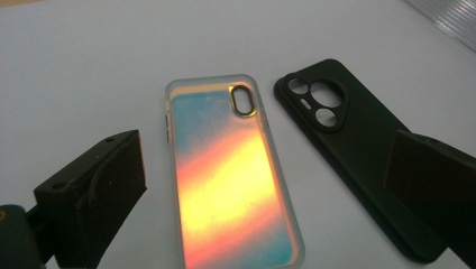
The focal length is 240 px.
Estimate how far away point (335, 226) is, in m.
0.163
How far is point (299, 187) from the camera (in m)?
0.173
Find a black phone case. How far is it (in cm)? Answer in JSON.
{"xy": [353, 142], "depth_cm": 18.5}
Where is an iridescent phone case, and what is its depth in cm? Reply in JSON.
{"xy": [240, 233], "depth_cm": 15.3}
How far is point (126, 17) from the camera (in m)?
0.238
